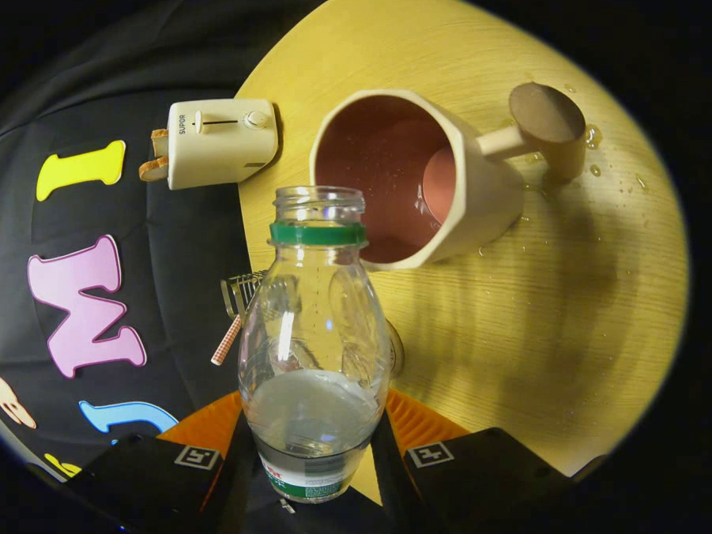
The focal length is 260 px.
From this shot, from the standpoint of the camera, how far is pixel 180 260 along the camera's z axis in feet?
1.651

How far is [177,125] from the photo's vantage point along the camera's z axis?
23.0 cm

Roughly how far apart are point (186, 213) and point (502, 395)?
70.1 centimetres

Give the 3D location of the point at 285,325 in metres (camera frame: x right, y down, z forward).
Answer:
(-0.023, 0.022, 0.080)

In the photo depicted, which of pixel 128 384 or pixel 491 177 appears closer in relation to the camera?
pixel 491 177

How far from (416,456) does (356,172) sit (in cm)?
16.7

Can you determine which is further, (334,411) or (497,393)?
(497,393)

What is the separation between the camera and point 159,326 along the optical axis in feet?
1.479

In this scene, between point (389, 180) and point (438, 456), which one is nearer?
point (438, 456)

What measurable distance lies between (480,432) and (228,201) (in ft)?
2.280

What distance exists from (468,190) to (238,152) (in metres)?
0.332

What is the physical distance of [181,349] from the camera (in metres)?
0.474

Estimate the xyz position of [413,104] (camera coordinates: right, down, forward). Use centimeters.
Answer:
(2.9, -8.3, 9.2)

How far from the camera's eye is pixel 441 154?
0.174 metres

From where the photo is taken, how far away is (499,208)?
12.2cm

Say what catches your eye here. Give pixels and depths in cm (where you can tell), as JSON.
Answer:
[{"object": "checked handle", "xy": [237, 321]}, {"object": "cup", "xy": [408, 177], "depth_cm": 18.1}, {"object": "bottle", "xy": [314, 344], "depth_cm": 8.1}, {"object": "table", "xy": [555, 320]}]

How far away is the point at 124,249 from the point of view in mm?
419

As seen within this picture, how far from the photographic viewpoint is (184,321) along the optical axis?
19.29 inches
